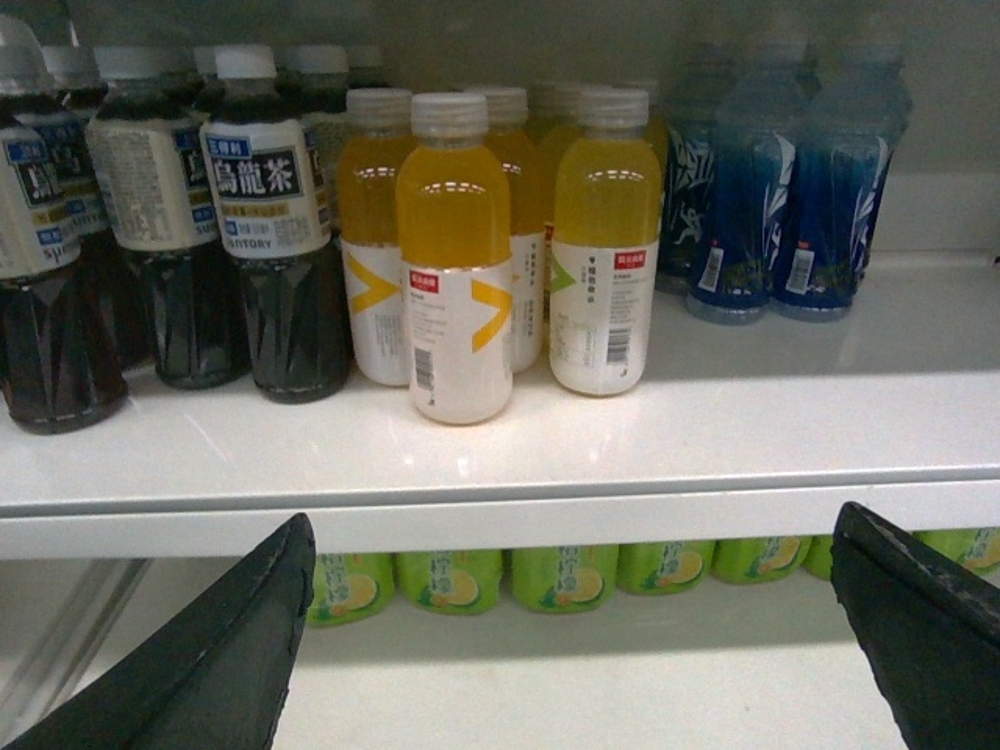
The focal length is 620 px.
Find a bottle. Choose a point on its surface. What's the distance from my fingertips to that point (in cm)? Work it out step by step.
Where the fingertips would meet: pixel (568, 531), depth ≈ 10.1 cm
Bottle: pixel (453, 194), depth ≈ 32.4 cm
Forward = object depth − fingertip depth = 32.4 − 10.1 = 22.3 cm
Right of the fingertips ≈ -4.0 cm
Down from the fingertips ≈ -12.6 cm
Straight-line distance = √(forward² + right² + down²) = √(22.3² + (-4.0)² + (-12.6)²) = 25.9 cm
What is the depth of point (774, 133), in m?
0.48
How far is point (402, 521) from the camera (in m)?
0.34
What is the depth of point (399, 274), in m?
0.38
